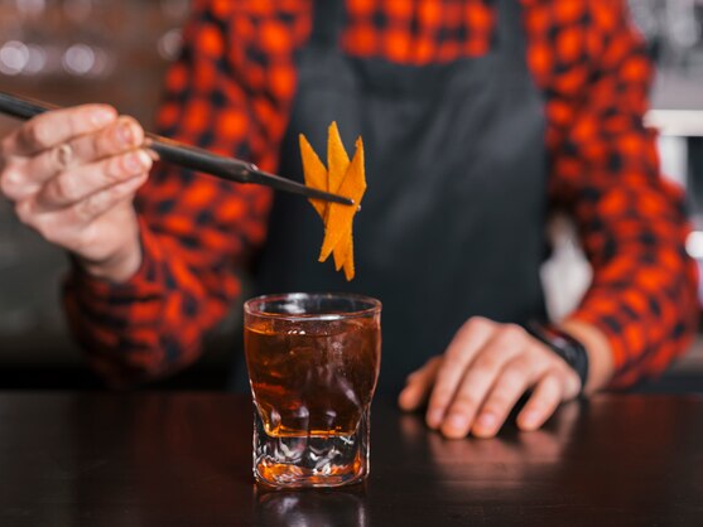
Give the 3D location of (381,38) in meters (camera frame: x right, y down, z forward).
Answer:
(0.05, -0.34, 1.61)

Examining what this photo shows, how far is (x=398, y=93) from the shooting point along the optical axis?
1.59 meters

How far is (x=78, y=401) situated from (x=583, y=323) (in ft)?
2.13

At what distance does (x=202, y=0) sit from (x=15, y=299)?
1.06 meters

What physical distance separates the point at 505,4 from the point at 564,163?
26 cm

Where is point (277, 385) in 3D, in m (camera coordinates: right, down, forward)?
(-0.06, 0.09, 0.81)

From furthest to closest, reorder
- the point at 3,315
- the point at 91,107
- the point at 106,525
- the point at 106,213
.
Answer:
the point at 3,315 → the point at 106,213 → the point at 91,107 → the point at 106,525

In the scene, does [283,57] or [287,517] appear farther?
[283,57]

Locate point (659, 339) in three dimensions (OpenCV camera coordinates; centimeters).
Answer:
(42, 10, 145)

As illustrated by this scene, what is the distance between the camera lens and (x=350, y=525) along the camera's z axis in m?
0.72

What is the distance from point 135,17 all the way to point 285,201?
1737 millimetres

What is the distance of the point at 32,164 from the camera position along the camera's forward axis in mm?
1024

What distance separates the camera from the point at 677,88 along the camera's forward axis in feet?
8.65

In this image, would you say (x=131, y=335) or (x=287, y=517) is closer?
(x=287, y=517)

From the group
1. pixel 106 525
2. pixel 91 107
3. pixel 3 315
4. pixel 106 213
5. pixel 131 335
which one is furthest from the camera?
pixel 3 315

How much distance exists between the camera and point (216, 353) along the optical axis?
7.65ft

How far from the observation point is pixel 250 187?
1.60 metres

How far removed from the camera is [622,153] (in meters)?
1.60

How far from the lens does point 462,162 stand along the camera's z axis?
1.61 metres

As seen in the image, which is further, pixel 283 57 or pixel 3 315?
pixel 3 315

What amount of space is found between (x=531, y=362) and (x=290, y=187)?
1.14ft

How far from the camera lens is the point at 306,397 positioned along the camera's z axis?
0.81 meters

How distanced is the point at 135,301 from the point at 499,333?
0.50 metres
